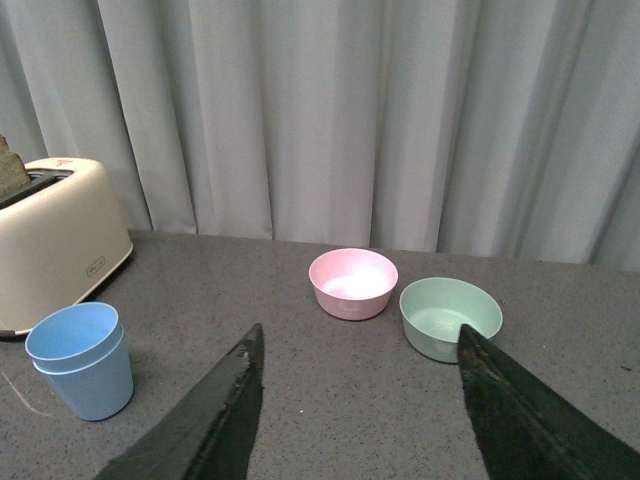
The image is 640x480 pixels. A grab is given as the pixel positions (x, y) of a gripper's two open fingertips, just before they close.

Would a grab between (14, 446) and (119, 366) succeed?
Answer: No

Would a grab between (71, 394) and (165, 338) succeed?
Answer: No

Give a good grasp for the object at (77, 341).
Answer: [[29, 375], [131, 331]]

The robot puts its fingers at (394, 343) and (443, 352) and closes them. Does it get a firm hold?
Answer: No

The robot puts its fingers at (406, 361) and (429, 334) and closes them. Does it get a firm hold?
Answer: Yes

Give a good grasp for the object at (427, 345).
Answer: [[392, 331], [454, 363]]

